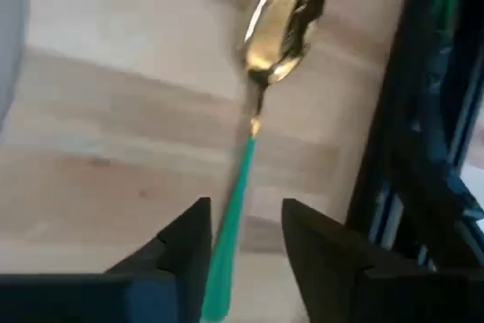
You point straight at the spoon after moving 2.2cm to the right and 7.2cm up.
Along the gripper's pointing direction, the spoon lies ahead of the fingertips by 8.7cm.
